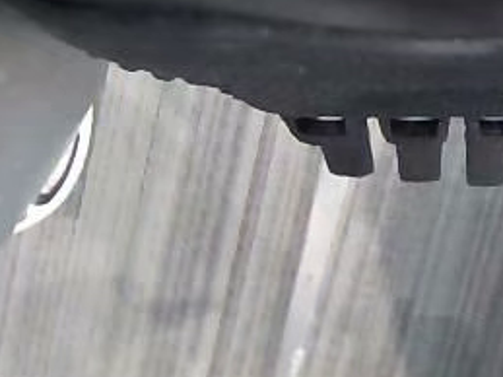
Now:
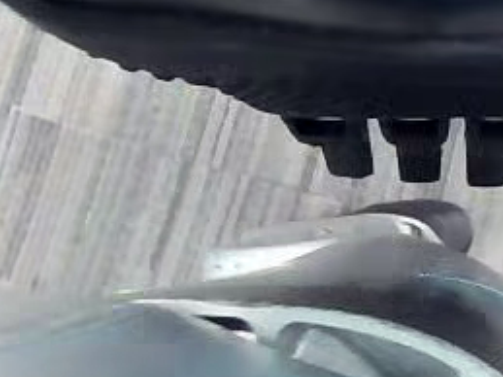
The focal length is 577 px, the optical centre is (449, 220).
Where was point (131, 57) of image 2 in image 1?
on the gripper
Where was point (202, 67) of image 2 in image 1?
on the gripper
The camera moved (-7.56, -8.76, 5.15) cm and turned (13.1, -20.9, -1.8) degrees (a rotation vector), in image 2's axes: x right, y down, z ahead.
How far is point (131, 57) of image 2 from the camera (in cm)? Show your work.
In image 1: it moves with the camera, so can't triangulate
Depth by eye: about 6.7 cm
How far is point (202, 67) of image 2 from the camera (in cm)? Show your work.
In image 1: it moves with the camera, so can't triangulate
Depth by eye: about 7.1 cm
